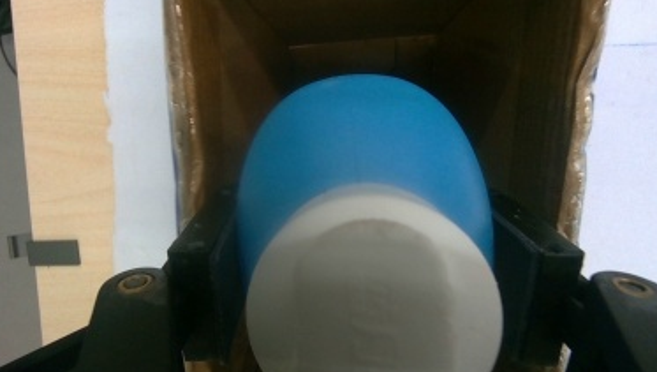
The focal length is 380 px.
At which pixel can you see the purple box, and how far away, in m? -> No purple box in view
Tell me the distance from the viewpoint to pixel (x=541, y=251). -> 0.072 meters
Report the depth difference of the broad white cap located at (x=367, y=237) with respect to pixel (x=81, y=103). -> -0.230 meters
